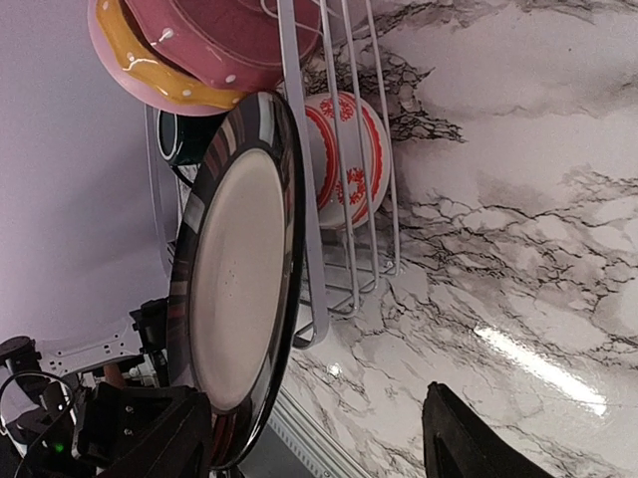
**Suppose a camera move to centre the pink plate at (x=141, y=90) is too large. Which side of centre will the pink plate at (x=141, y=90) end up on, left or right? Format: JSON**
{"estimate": "right"}

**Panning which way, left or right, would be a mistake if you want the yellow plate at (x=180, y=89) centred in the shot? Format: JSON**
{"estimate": "right"}

